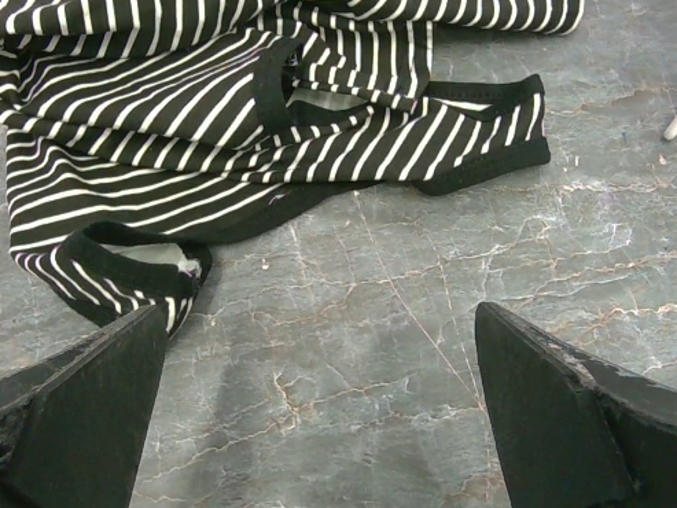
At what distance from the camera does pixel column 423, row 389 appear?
Roughly 20.0 cm.
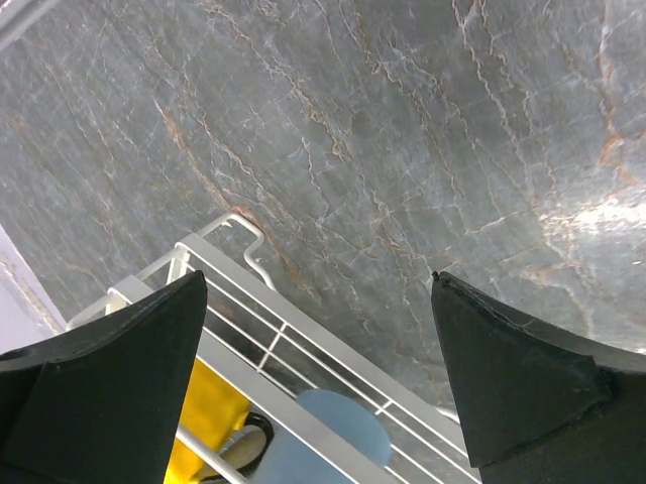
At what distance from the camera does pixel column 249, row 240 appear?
Roughly 30.5 cm.
